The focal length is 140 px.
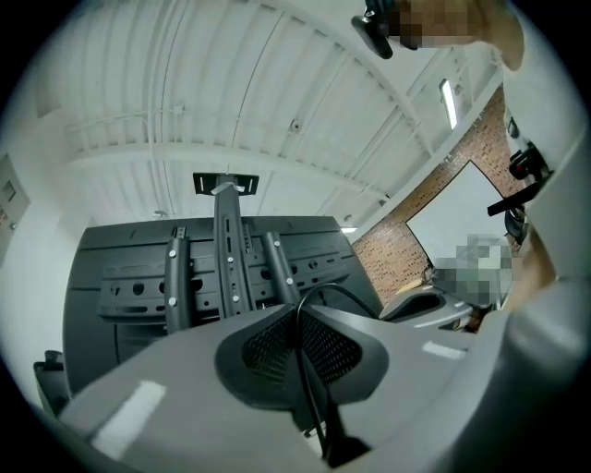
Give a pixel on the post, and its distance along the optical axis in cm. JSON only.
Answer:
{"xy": [227, 248], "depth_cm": 31.8}

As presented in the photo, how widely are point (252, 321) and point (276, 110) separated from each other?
5.552 feet

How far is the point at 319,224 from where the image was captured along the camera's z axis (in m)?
0.66

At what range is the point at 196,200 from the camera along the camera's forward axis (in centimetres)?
164.1

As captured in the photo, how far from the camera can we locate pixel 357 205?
315.9cm

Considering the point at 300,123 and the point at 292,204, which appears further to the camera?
the point at 292,204

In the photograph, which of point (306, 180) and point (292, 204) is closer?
point (306, 180)

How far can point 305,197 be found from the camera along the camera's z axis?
236.2 centimetres

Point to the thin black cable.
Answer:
(305, 379)

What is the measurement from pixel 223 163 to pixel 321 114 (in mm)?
1213

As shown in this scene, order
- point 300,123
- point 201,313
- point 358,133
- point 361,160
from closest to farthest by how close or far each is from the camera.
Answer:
point 201,313
point 300,123
point 358,133
point 361,160

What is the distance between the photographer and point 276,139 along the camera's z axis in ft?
4.57

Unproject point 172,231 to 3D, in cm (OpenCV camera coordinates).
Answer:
(-40.9, -2.0, 37.7)

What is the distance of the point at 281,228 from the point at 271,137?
1.36 meters

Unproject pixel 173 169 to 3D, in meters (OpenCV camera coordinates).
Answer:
(-1.369, -0.764, 1.177)

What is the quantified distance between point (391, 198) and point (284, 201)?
268.5cm

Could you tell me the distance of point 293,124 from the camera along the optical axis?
4.170 ft

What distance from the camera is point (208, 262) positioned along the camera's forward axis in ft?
0.93

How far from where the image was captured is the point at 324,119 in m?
1.32
